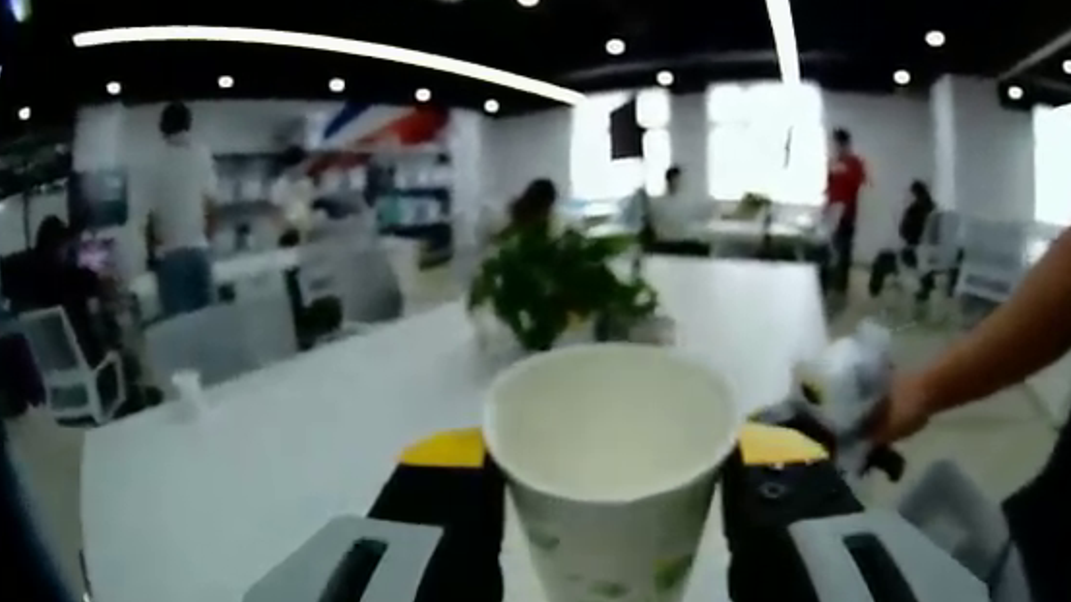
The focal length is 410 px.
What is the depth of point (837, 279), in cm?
330.9
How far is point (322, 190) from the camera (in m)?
4.172
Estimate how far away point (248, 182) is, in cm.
332.1
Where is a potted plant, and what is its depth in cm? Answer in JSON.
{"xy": [549, 281], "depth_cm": 75.5}
